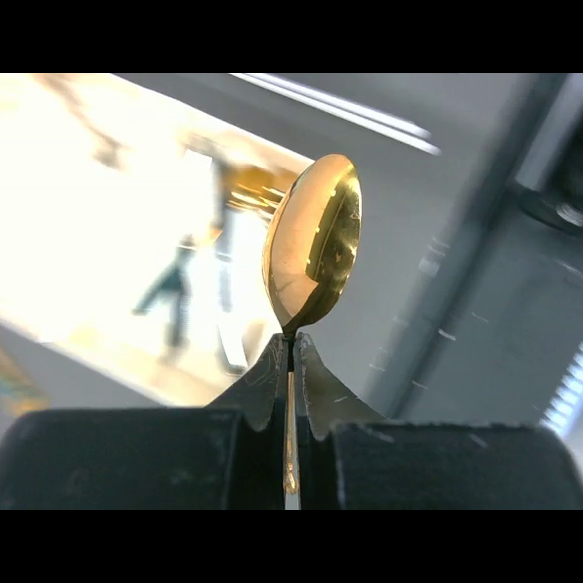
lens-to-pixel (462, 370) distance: 0.355 m.
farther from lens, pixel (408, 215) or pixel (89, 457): Pixel (408, 215).
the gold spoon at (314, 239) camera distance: 0.121 m.
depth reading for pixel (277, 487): 0.063 m.
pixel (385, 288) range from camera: 0.363 m.
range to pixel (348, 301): 0.367 m.
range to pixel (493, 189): 0.352 m.
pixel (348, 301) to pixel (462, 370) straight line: 0.123 m.
